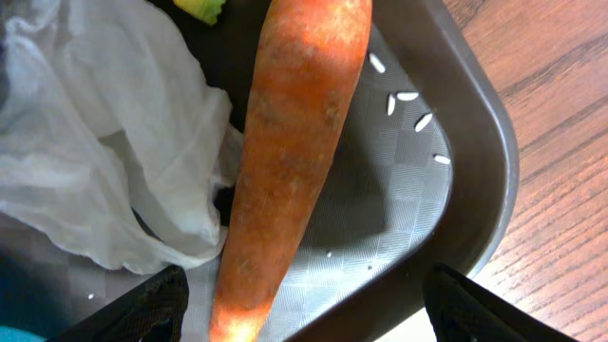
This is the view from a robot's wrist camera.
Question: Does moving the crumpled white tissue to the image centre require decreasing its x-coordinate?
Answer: no

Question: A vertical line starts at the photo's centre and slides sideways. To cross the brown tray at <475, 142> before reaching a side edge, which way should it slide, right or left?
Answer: right

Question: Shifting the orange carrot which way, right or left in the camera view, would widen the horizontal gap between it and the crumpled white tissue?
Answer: right

